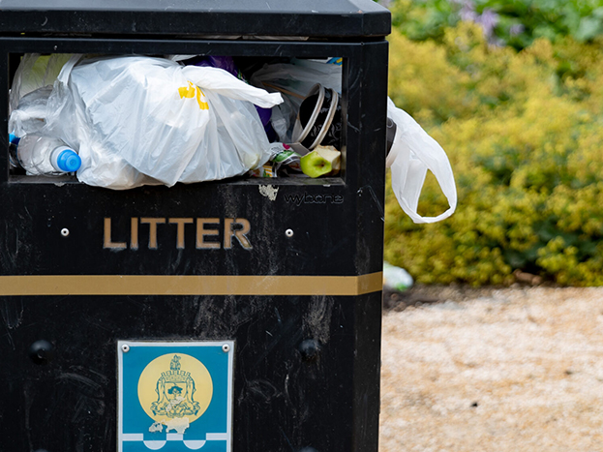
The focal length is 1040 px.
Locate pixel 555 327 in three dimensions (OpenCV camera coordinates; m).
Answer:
(1.17, 0.47, 4.71)

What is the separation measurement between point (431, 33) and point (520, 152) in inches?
102

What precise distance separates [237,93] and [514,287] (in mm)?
3545

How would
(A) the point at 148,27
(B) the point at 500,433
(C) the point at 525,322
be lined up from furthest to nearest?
(C) the point at 525,322 → (B) the point at 500,433 → (A) the point at 148,27

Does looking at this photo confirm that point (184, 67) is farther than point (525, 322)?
No

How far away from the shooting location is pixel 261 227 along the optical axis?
2.00 meters

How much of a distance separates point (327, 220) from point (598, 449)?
2.00 meters

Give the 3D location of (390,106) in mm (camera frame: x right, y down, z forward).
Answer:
(203, -272, 2356)

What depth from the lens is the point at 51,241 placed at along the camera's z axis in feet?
6.53

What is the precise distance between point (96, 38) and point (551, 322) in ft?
10.9

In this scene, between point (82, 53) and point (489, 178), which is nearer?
point (82, 53)

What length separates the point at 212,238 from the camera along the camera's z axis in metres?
2.00

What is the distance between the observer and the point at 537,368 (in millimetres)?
4285

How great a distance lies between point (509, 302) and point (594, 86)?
246 cm

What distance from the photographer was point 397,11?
27.1 feet

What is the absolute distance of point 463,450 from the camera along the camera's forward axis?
11.8 ft

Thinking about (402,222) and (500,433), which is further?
(402,222)

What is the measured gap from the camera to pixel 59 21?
6.34ft

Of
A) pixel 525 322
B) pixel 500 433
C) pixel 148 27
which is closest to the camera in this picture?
pixel 148 27

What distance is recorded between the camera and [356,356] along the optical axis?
206 cm

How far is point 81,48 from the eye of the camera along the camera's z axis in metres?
1.95

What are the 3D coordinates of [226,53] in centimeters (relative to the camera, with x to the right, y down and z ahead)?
(-14, -32, 196)

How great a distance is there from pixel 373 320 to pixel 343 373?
0.40 feet
